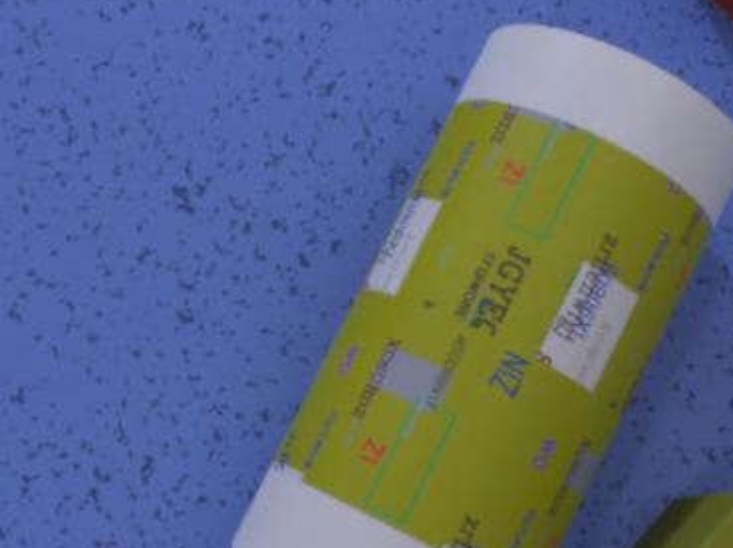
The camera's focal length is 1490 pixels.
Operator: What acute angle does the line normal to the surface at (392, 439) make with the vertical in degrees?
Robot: 19
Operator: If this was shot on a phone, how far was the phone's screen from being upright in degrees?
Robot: 80
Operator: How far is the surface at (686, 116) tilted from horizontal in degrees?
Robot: 27
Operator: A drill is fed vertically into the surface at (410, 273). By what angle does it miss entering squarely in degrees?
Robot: 45
